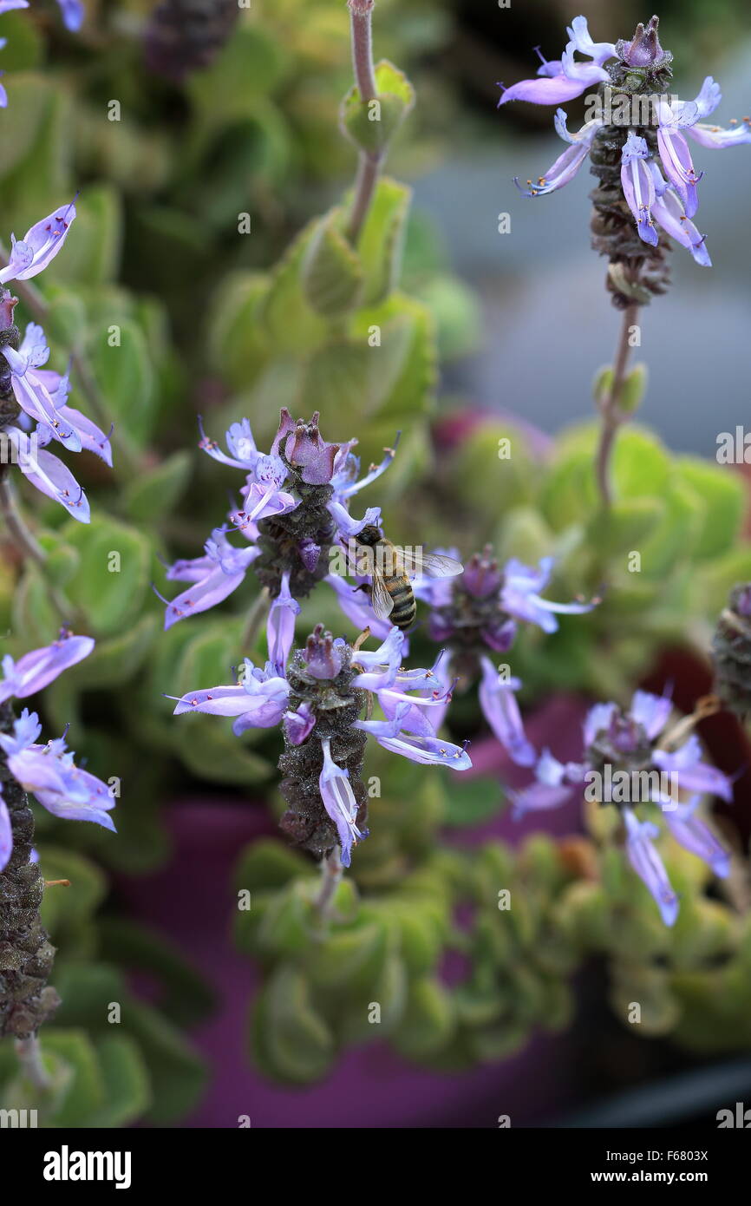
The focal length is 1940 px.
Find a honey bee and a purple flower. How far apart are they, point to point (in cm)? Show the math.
Honey bee: pixel (398, 574), depth ≈ 24.9 cm
Purple flower: pixel (284, 500), depth ≈ 22.5 cm
Difference across the image ≈ 1.6 cm
Depth difference = 24.9 − 22.5 = 2.4 cm
Total distance = √(difference across the image² + depth difference²) = √(1.6² + 2.4²) = 2.9 cm
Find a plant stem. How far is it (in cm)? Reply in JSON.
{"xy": [612, 405], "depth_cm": 28.3}
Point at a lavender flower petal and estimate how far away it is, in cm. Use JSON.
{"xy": [339, 802], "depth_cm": 22.2}
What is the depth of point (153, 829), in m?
0.321
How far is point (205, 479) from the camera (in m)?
0.354
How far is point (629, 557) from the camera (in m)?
0.324
